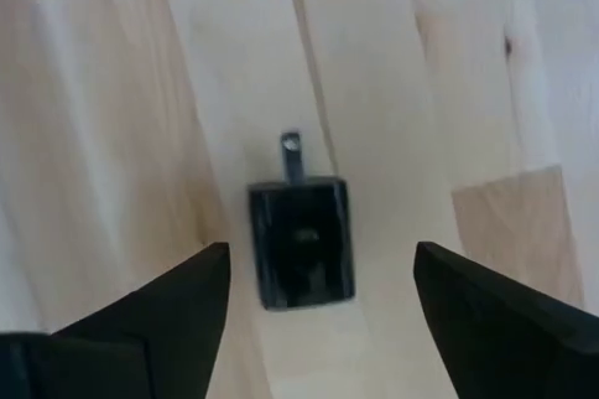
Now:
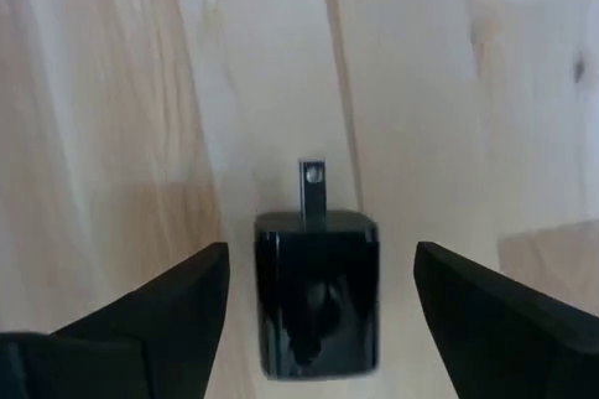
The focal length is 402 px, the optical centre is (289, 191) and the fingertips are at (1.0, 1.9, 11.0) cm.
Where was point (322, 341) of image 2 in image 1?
[307, 278]
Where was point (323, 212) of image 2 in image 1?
[301, 172]
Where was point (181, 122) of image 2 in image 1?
[179, 112]
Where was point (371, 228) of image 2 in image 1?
[341, 183]
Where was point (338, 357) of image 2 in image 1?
[321, 290]
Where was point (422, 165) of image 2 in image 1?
[382, 132]
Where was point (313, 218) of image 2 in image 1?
[294, 178]
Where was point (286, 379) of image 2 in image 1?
[281, 309]
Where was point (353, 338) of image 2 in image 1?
[332, 274]
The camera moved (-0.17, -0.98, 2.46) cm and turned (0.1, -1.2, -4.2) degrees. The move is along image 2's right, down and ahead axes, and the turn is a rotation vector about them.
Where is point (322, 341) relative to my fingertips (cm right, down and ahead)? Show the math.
Match in image 1: (307, 278)
Lens distortion: small
Without the rotation = (307, 278) rotated by (-0.1, 1.2, 4.2) degrees = (309, 280)
Parallax in y = 280 - 341 = -61 px
Pixels from centre = 280 - 191 = 89 px
Depth = (focal length · move down - pixels from centre · move ahead) / parallax = (402 · (-0.98) - 89 · 2.46) / (-61) = (-393.96 - 218.94) / (-61) = -612.9 / (-61) = 10.0 cm
Right of the camera = (x - centre x) · depth / focal length = (322 - 289) · 10.0 / 402 = 0.8 cm
Down from the camera = (y - centre y) · depth / focal length = (341 - 191) · 10.0 / 402 = 3.7 cm
From the fingertips = (right, down, depth) - fingertips = (0.8, 3.7, 10.0) - (1.0, 1.9, 11.0) = (-0.2, 1.8, -1.0) cm
If I closed now, would that point be between the fingertips? maybe
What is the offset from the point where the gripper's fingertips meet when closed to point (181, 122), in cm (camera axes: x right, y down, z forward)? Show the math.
Match in image 1: (179, 112)
Lens distortion: small
Without the rotation = (179, 112) rotated by (-0.1, 1.2, 4.2) degrees = (194, 106)
Parallax in y = 106 - 122 = -16 px
Pixels from centre = 106 - 191 = -85 px
Depth = (focal length · move down - pixels from centre · move ahead) / parallax = (402 · (-0.98) - (-85) · 2.46) / (-16) = (-393.96 - (-209.1)) / (-16) = -184.86 / (-16) = 11.6 cm
Right of the camera = (x - centre x) · depth / focal length = (181 - 289) · 11.6 / 402 = -3.1 cm
Down from the camera = (y - centre y) · depth / focal length = (122 - 191) · 11.6 / 402 = -2.0 cm
From the fingertips = (right, down, depth) - fingertips = (-3.1, -2.0, 11.6) - (1.0, 1.9, 11.0) = (-4.1, -3.9, 0.6) cm
If I closed now, would that point be between the fingertips? no
